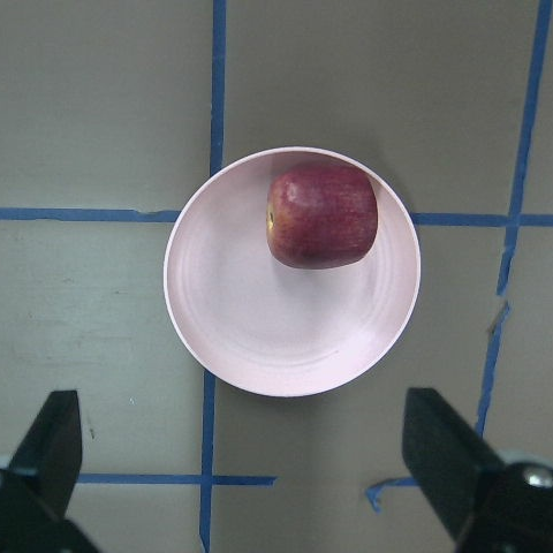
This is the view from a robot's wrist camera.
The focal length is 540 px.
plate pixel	(x=262, y=335)
